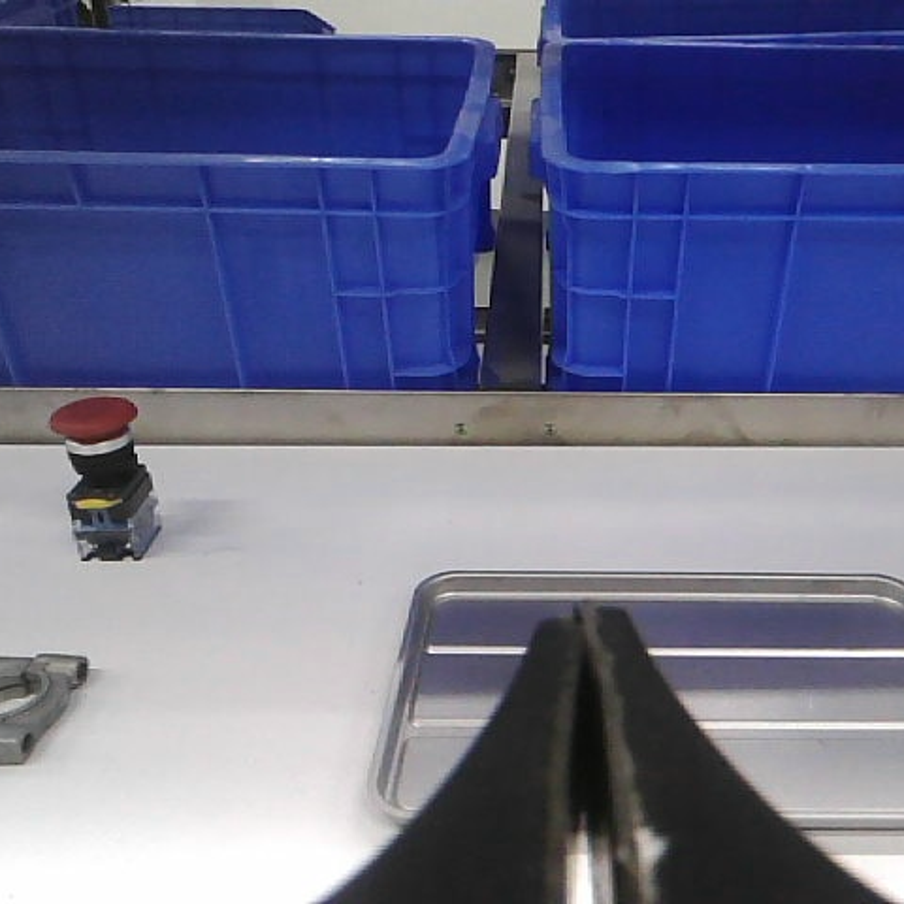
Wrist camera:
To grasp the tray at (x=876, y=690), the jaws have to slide right.
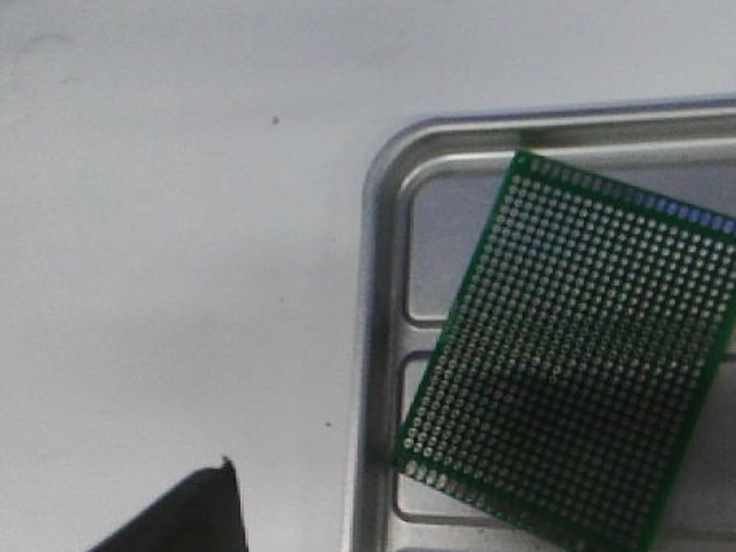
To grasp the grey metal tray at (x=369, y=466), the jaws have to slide left.
